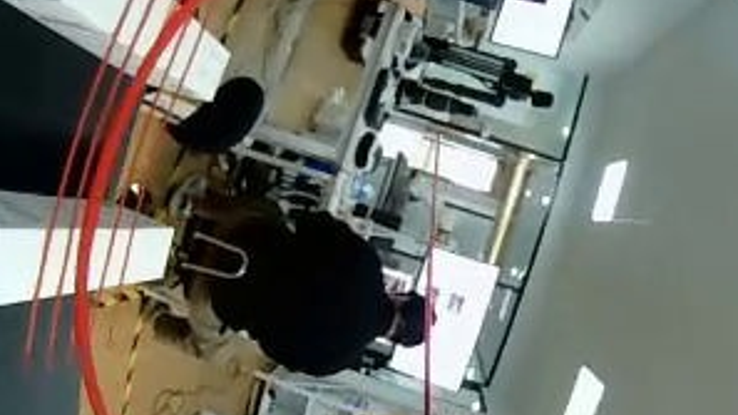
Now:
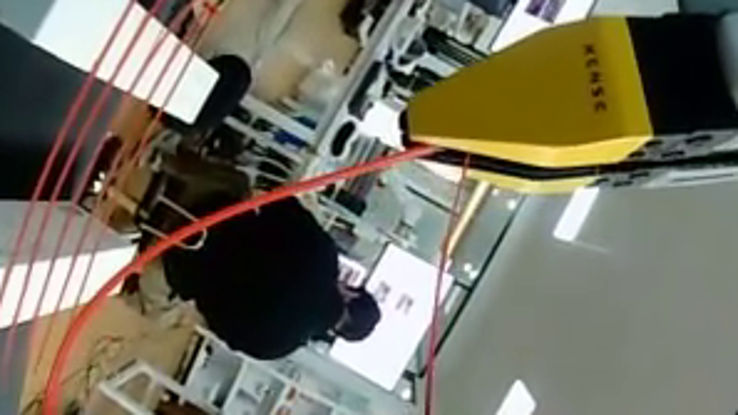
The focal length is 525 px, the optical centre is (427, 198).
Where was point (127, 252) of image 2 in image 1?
[164, 240]
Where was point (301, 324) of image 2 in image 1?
[352, 328]
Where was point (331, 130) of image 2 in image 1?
[352, 142]
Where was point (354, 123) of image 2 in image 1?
[373, 133]
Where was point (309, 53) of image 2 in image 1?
[318, 83]
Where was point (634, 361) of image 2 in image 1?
[693, 320]
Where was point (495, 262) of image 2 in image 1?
[540, 258]
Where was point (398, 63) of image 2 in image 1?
[404, 68]
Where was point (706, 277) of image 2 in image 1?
out of view
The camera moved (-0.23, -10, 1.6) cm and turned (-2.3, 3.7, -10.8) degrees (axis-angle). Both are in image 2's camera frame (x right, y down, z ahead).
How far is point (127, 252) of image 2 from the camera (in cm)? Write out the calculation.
Same point in image 1: (164, 240)
Lens distortion: too large to triangulate
Estimated depth ≈ 50.0 cm
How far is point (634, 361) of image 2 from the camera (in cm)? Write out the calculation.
Same point in image 1: (693, 320)
Lens distortion: too large to triangulate
Estimated depth ≈ 266.5 cm
